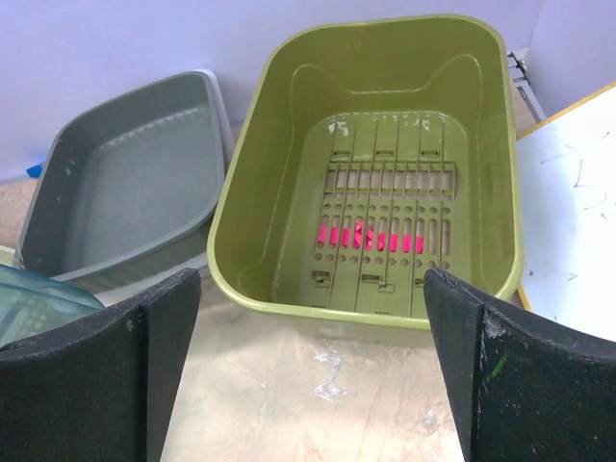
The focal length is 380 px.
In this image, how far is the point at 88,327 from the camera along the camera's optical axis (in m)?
0.088

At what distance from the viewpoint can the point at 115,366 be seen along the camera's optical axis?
0.087m

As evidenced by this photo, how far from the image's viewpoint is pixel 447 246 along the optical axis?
47.0cm

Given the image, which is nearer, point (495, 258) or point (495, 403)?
point (495, 403)

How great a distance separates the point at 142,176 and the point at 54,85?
0.748ft

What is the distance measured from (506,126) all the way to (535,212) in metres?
0.123

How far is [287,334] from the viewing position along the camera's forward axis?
0.474 m

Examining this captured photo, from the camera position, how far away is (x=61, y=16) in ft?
1.678

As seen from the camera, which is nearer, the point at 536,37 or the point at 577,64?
the point at 577,64

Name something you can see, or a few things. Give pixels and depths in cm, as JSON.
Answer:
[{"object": "pink strip", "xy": [371, 237], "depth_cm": 49.5}]

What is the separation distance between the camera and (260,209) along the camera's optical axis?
45.9 centimetres

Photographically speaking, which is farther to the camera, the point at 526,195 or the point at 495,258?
the point at 526,195

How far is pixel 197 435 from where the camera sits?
1.441 ft

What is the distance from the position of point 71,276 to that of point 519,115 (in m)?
0.633

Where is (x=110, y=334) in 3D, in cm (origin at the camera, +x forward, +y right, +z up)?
(8.5, -4.6, -2.2)

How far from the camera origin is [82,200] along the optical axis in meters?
0.549

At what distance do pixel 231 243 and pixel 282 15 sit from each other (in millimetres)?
364

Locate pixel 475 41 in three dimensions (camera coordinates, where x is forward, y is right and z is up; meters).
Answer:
(0.441, 0.191, 0.229)
